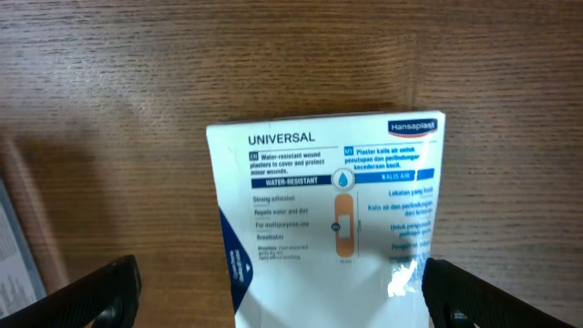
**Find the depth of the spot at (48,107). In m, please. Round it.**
0.14m.

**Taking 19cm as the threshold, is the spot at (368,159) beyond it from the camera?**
No.

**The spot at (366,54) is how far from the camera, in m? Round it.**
0.13m.

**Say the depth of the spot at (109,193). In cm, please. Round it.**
15cm.

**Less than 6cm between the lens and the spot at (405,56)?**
No.

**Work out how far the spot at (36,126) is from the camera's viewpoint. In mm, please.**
142mm.

